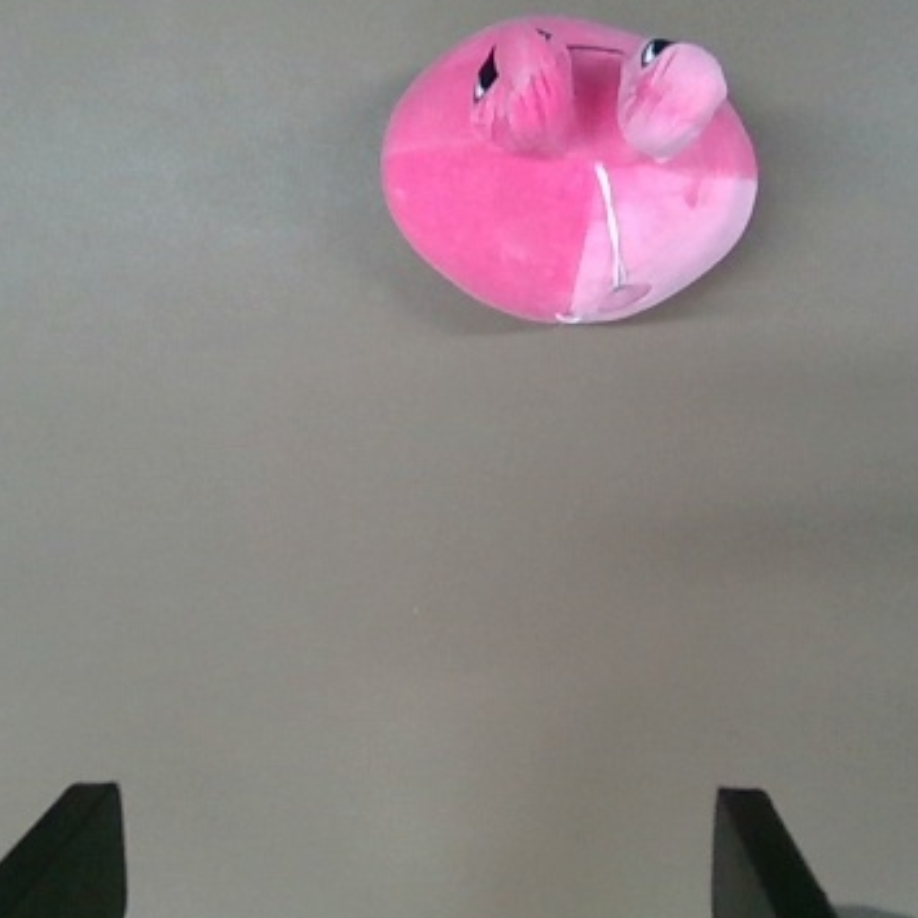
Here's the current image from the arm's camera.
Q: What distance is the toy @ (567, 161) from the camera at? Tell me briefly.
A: Roughly 45.0 centimeters from the viewpoint.
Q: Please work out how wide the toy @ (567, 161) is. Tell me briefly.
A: Close to 18.4 centimeters.
